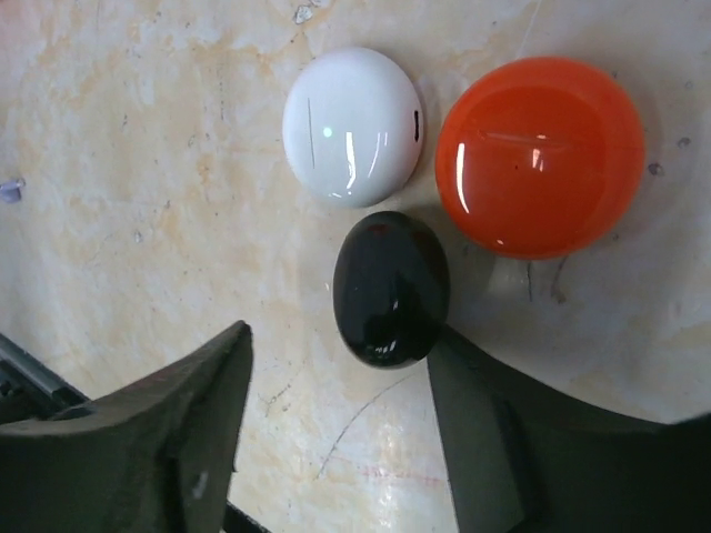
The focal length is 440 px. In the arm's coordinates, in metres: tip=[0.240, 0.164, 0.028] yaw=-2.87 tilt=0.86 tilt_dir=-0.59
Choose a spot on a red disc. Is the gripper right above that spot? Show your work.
Red disc: at (541, 144)
Spot straight below the gripper: (378, 312)
Offset right in the image ≈ 0.058 m
Offset up in the image ≈ 0.061 m
Image right, in the arm's axes = (cos(yaw), sin(yaw)) = (cos(-2.87), sin(-2.87)) = (-0.963, -0.268)
Image up, in the arm's axes = (-sin(yaw), cos(yaw)) = (0.268, -0.963)
Move = offset right × image right + offset up × image up = 0.058 × (-0.963, -0.268) + 0.061 × (0.268, -0.963) = (-0.040, -0.074) m
Target = tip + move = (0.240, 0.164) + (-0.040, -0.074) = (0.200, 0.090) m
Distance to move = √((-0.040)² + (-0.074)²) = 0.084 m
Lined up (within 0.02 m)? 0.084 ≥ 0.02, so no
